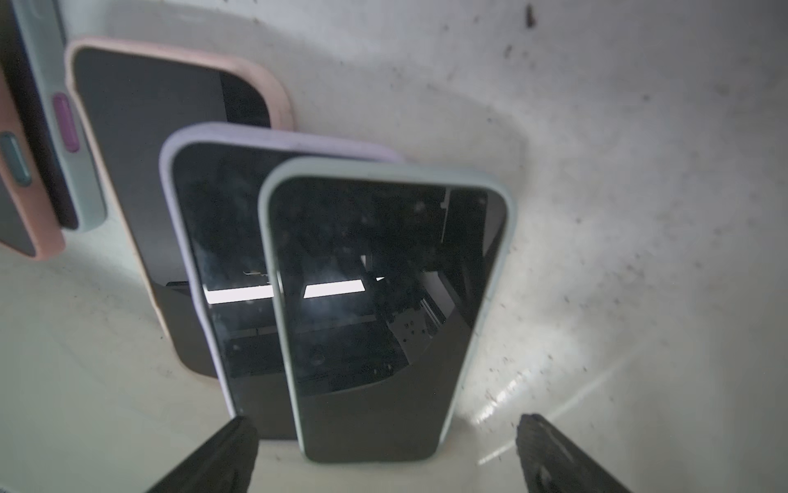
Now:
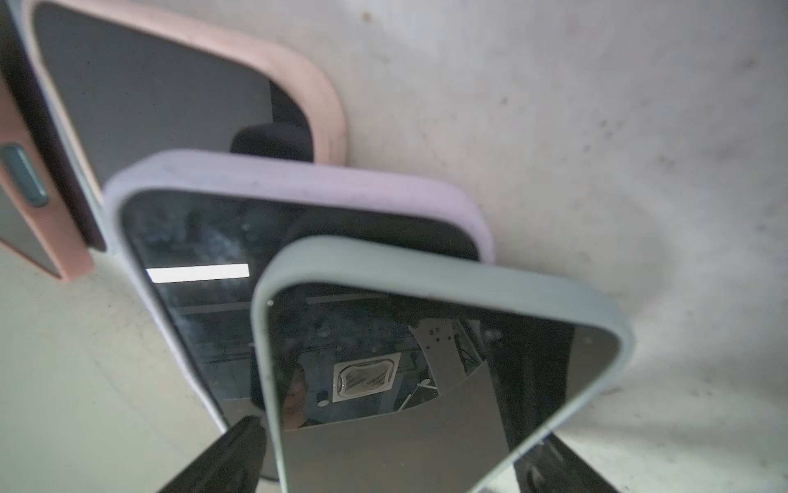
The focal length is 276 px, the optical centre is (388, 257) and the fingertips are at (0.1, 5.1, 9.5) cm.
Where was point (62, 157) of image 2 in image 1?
[48, 147]
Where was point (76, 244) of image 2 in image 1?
[50, 223]
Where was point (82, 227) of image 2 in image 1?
[57, 207]
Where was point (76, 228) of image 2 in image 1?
[52, 208]
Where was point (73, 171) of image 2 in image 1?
[57, 158]
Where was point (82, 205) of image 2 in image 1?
[60, 186]
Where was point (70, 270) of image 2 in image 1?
[44, 246]
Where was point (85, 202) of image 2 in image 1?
[63, 184]
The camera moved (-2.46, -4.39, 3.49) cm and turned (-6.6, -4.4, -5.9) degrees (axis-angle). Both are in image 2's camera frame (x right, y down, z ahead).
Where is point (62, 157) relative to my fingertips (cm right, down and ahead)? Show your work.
Match in image 1: (48, 147)
Lens distortion: small
With the camera's turn undone = (48, 147) rotated by (6.6, 4.4, 5.9) degrees = (93, 87)
Parallax in y = 87 - 157 = -70 px
Pixels from centre = 87 - 257 = -170 px
Depth = (focal length * move down - pixels from centre * move ahead) / parallax = (276 * (-4.39) - (-170) * 3.49) / (-70) = (-1211.64 - (-593.3)) / (-70) = -618.34 / (-70) = 8.8 cm
Right of the camera ≈ -10.4 cm
Down from the camera ≈ -3.0 cm
From the fingertips = (right, down, depth) - fingertips = (-10.4, -3.0, 8.8) - (0.1, 5.1, 9.5) = (-10.5, -8.1, -0.7) cm
Between the fingers? no
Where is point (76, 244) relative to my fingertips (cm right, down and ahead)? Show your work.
Match in image 1: (50, 223)
Lens distortion: small
With the camera's turn undone = (50, 223) rotated by (6.6, 4.4, 5.9) degrees = (97, 163)
Parallax in y = 163 - 244 = -81 px
Pixels from centre = 163 - 257 = -94 px
Depth = (focal length * move down - pixels from centre * move ahead) / parallax = (276 * (-4.39) - (-94) * 3.49) / (-81) = (-1211.64 - (-328.06)) / (-81) = -883.58 / (-81) = 10.9 cm
Right of the camera = (x - centre x) * depth / focal length = (76 - 388) * 10.9 / 276 = -12.3 cm
Down from the camera = (y - centre y) * depth / focal length = (244 - 257) * 10.9 / 276 = -0.5 cm
From the fingertips = (right, down, depth) - fingertips = (-12.3, -0.5, 10.9) - (0.1, 5.1, 9.5) = (-12.4, -5.6, 1.4) cm
Between the fingers? no
